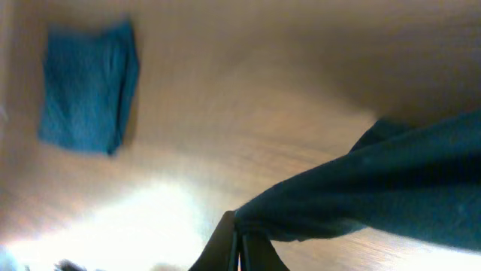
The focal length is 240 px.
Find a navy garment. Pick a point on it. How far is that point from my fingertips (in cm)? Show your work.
Where the fingertips would meet: pixel (237, 224), depth ~ 9.5 cm
Navy garment: pixel (91, 63), depth ~ 48.9 cm
Ahead = object depth - fingertip depth = 48.9 - 9.5 = 39.4 cm
Right of the fingertips ~ -29.7 cm
Down from the fingertips ~ -17.8 cm
Straight-line distance = sqrt(ahead**2 + right**2 + down**2) = sqrt(39.4**2 + (-29.7)**2 + (-17.8)**2) = 52.5 cm
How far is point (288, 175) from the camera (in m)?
0.35
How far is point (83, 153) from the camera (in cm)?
54.8
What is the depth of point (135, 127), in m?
0.48
